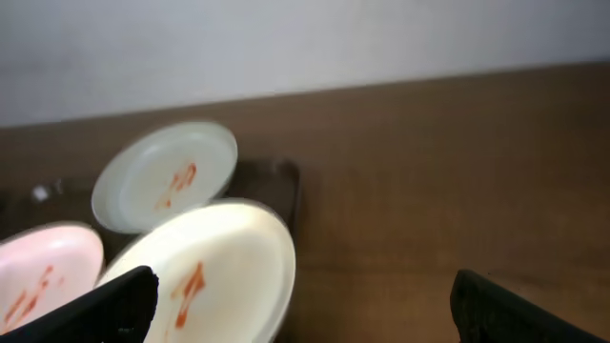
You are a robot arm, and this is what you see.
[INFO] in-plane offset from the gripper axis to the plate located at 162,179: 186 millimetres to the left; 108 millimetres down
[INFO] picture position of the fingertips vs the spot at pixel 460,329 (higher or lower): higher
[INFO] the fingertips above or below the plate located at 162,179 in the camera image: below
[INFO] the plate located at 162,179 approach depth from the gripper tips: 290 millimetres
